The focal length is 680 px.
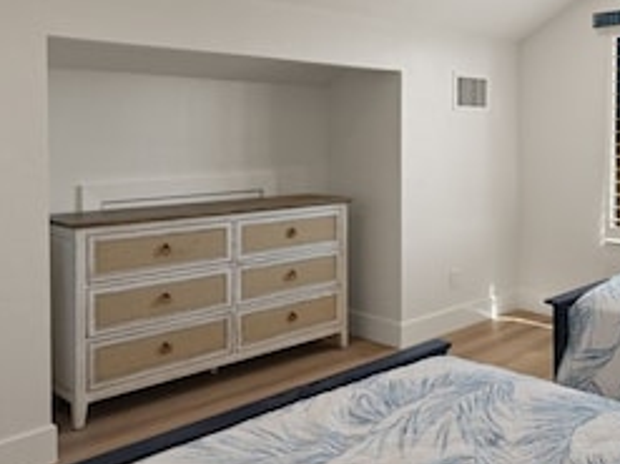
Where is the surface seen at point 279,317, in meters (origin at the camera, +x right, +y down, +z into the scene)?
(-0.12, 0.45, 3.99)

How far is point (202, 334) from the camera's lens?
375cm

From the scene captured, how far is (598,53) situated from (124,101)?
2.81m

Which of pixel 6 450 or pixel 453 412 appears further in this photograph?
pixel 6 450

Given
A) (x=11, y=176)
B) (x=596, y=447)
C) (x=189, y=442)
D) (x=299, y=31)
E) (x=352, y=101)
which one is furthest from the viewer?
(x=352, y=101)

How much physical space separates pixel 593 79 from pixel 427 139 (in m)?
1.17

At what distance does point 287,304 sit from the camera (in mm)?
4014

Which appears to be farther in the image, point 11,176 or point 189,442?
point 11,176

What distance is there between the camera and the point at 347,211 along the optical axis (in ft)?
14.0

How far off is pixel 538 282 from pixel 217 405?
2.27 m

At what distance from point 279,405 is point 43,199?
1701mm

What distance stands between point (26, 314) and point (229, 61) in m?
1.53

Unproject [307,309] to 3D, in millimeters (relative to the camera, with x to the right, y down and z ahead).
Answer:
(31, 423, 4089)

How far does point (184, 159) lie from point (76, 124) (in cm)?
58

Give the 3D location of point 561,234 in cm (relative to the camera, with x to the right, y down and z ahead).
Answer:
(170, 3, 441)

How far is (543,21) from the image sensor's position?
4.30 m

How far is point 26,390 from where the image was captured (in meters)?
3.18

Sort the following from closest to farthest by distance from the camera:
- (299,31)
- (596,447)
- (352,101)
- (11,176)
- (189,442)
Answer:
(596,447) < (189,442) < (11,176) < (299,31) < (352,101)

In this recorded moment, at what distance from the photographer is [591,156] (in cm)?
417

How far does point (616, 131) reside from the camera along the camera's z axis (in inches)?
159

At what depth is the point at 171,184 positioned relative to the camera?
162 inches

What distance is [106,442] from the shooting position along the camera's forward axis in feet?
11.0

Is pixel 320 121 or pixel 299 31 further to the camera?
pixel 320 121
